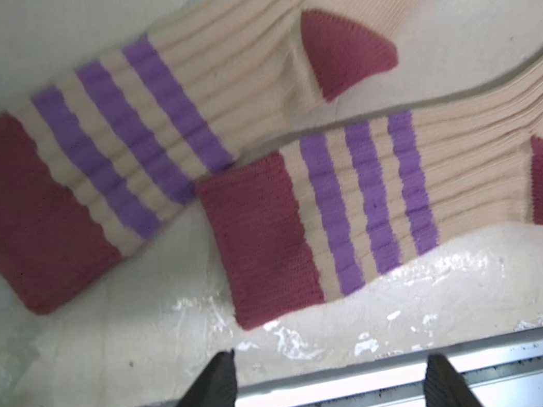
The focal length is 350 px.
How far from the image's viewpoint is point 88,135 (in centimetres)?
17.0

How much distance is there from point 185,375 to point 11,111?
0.439 feet

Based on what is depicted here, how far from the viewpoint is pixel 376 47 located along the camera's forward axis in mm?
151

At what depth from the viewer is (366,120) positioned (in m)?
0.17

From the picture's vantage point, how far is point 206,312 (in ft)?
0.59

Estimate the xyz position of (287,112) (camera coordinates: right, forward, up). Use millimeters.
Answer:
(9, 168, 42)

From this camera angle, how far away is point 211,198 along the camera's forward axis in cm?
17.1

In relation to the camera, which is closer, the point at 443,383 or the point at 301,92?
the point at 443,383

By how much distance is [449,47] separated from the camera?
0.16 meters

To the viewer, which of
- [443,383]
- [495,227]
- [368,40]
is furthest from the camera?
[495,227]

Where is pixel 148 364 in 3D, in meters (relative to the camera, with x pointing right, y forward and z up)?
(-0.054, 0.184, -0.070)

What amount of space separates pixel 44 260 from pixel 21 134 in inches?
1.99

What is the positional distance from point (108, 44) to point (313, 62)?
0.09 metres

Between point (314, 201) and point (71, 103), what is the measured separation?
0.11m

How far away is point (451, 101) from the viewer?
0.545ft

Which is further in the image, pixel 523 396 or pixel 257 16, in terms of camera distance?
pixel 523 396

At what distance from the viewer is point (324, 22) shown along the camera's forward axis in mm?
155

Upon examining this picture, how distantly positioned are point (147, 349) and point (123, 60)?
0.12 meters

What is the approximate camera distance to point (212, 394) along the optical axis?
3.37 inches

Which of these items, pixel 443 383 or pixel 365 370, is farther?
pixel 365 370

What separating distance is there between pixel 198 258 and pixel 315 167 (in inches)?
2.72

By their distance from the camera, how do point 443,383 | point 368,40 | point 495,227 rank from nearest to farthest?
1. point 443,383
2. point 368,40
3. point 495,227

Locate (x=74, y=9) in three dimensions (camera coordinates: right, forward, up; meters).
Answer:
(-0.083, 0.166, 0.080)
